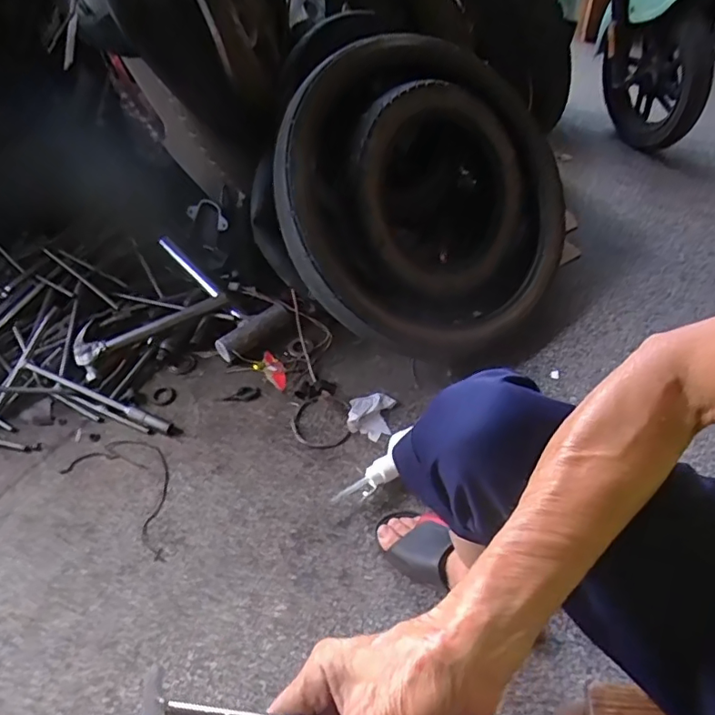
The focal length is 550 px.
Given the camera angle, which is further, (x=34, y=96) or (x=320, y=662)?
(x=34, y=96)

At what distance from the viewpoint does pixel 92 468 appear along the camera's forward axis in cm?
90.1

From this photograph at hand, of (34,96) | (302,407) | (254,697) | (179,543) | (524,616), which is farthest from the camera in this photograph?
(34,96)

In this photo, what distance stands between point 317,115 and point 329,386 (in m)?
0.449

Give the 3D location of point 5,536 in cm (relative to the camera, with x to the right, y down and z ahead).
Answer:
(-52.8, 26.8, 82.7)

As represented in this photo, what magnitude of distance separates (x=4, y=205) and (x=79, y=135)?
0.742 ft

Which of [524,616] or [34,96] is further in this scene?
[34,96]

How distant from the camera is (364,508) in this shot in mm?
825

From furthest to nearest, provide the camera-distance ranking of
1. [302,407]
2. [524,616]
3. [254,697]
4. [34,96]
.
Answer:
[34,96] > [302,407] > [254,697] > [524,616]

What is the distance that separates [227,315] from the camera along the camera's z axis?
1065mm

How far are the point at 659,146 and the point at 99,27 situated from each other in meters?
1.590

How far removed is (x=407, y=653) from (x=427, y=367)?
0.769m

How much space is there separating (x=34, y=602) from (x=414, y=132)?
0.991 metres

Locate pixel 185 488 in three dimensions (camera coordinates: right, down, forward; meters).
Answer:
(-0.269, 0.205, 0.861)

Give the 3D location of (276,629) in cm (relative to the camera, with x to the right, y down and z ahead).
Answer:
(-10.4, 35.3, 71.3)

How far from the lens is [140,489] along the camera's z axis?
86.7cm

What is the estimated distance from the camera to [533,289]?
107.2 centimetres

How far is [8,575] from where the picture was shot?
78.3 cm

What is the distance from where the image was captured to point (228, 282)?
1151mm

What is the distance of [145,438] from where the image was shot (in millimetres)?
930

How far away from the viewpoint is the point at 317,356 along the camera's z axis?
104.1 cm

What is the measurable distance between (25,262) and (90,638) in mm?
813
